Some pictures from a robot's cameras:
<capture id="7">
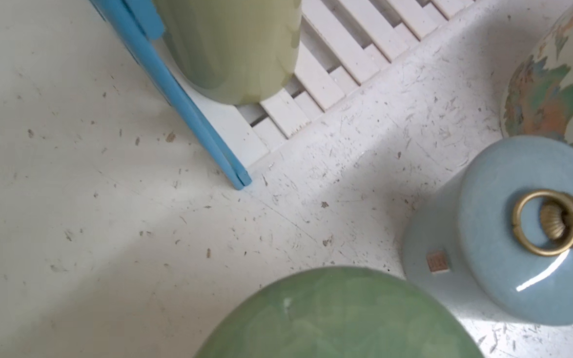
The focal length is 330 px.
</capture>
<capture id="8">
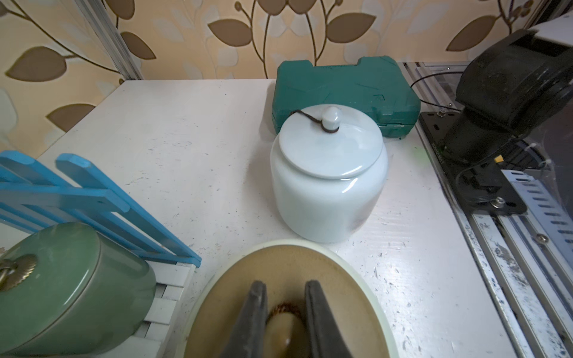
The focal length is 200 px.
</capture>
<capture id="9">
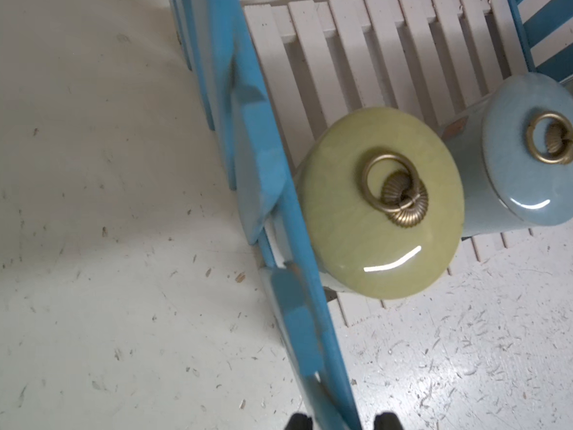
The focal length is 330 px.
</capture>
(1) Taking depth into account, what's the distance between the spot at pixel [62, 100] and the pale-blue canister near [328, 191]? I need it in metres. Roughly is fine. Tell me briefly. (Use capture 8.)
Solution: Best guess: 0.63 m.
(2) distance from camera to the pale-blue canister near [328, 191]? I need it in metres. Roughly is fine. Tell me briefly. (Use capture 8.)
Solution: Estimated at 0.17 m.
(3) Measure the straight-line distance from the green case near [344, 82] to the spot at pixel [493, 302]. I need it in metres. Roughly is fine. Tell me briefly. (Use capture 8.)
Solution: 0.34 m
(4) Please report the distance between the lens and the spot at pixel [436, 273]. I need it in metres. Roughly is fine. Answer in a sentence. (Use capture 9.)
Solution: I'd say 0.14 m.
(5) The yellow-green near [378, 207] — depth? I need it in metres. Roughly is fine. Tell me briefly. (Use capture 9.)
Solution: Around 0.12 m.
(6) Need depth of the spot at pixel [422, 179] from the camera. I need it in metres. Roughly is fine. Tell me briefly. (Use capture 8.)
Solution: Roughly 0.29 m from the viewpoint.
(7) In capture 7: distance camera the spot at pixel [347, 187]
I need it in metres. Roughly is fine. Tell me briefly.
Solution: Roughly 0.22 m.
